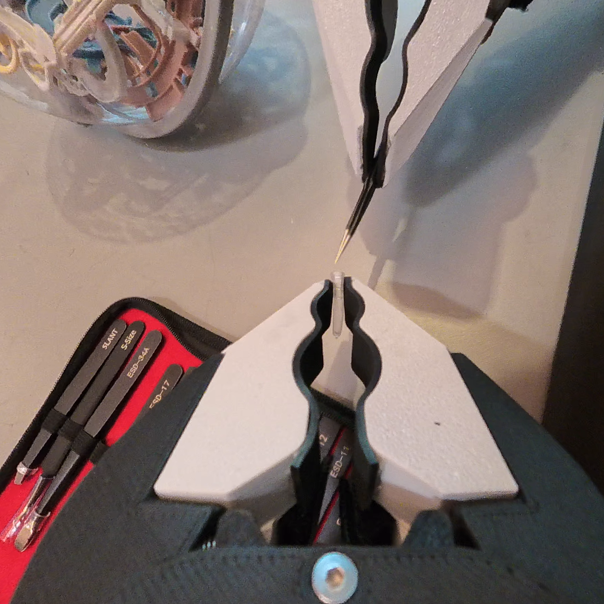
What's the range from the camera to point (43, 506)?
A) 19.0 cm
B) 13.5 cm
A
How far does the camera sit from the red case at (54, 429)?
A) 33.3 cm
B) 20.2 cm
B
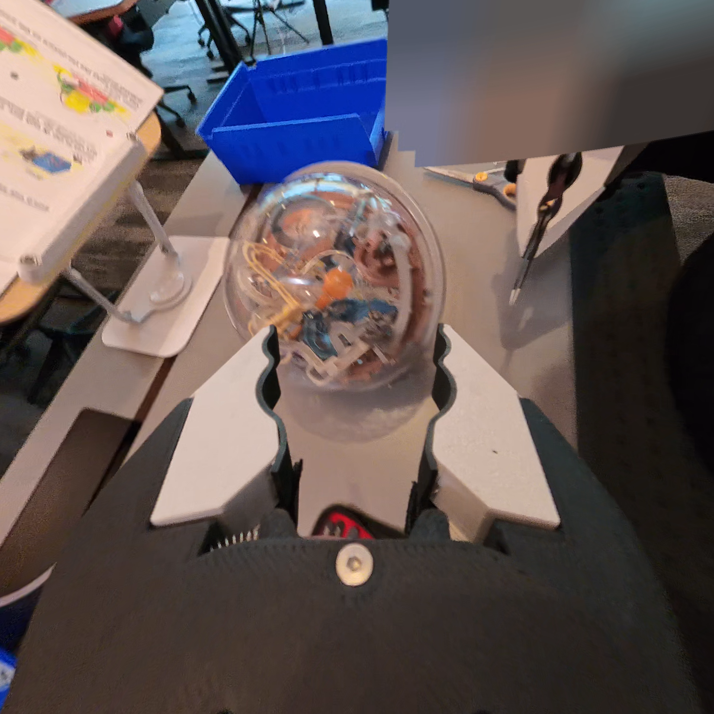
What's the range from the camera to point (703, 377)?
A) 13.2 cm
B) 47.4 cm
C) 89.9 cm
D) 25.0 cm
D
How far does the camera sit from the blue plastic bin at (293, 123)?
A) 139.6 cm
B) 78.2 cm
C) 43.8 cm
D) 249.3 cm
C
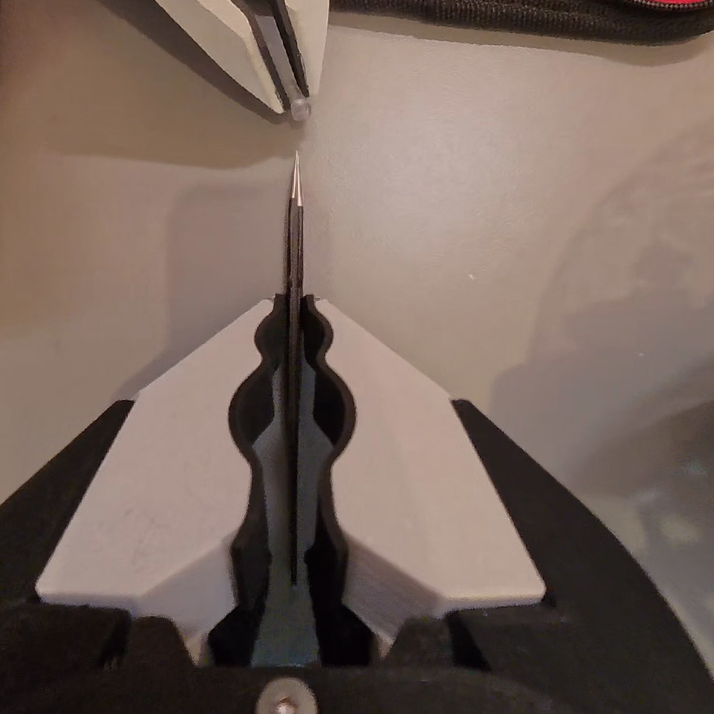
What's the range from the camera to the bare pointed tweezer at (296, 241)?
A) 22.6 cm
B) 15.0 cm
C) 10.0 cm
B
How far does the camera sit from point (330, 489)?
A) 7.7 cm
B) 13.2 cm
A
